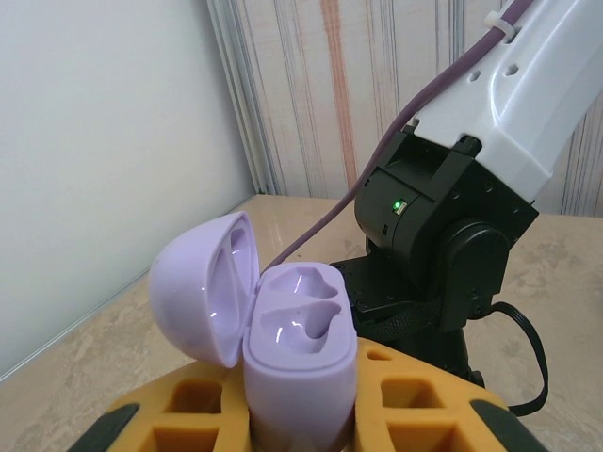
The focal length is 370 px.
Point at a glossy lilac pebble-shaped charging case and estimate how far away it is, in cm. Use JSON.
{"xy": [289, 315], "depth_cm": 7.3}
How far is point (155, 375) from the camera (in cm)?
45.7
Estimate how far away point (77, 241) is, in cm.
65.7
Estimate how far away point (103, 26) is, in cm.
65.1
